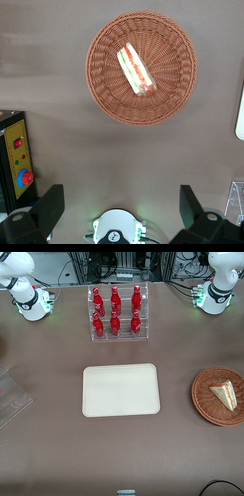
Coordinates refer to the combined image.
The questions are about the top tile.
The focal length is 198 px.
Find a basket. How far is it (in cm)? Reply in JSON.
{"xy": [178, 86], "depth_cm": 55.6}
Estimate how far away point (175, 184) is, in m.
0.69
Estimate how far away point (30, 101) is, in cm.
60.9
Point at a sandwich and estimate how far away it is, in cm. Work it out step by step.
Pixel: (135, 70)
Edges: (125, 76), (144, 65)
Size in the image = sqrt((144 - 125)^2 + (76 - 65)^2) = 22 px
True size ≈ 5.4 cm
Distance = focal length * true size / size in the image = 198 * 5.4 / 22 = 48.6 cm
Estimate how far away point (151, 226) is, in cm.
75.7
